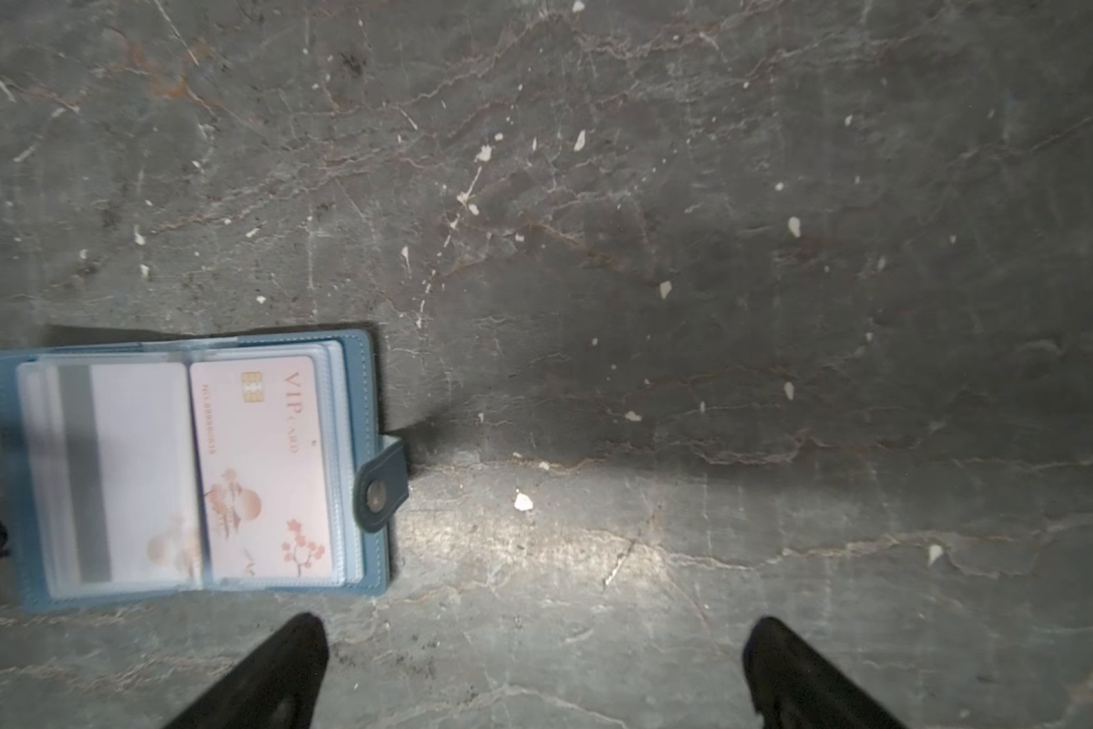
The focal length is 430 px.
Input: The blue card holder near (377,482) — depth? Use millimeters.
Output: 147mm
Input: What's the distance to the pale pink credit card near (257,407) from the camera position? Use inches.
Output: 7.0in
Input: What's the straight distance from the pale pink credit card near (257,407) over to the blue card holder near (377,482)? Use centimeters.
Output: 7.2cm
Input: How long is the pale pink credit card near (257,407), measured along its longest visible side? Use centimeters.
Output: 8.6cm
